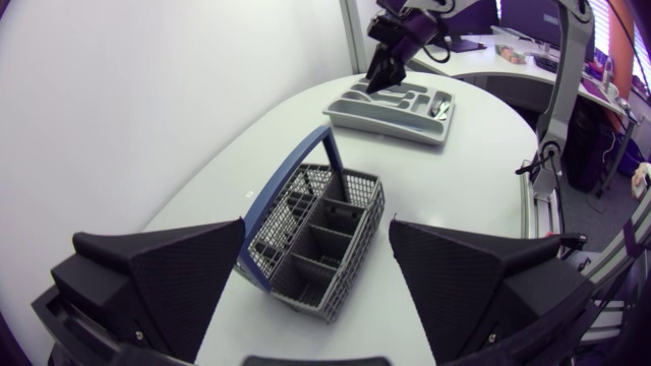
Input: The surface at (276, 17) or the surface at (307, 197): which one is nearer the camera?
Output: surface at (307, 197)
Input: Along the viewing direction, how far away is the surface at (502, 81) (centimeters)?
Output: 152.3
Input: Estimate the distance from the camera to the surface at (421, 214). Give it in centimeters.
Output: 40.8
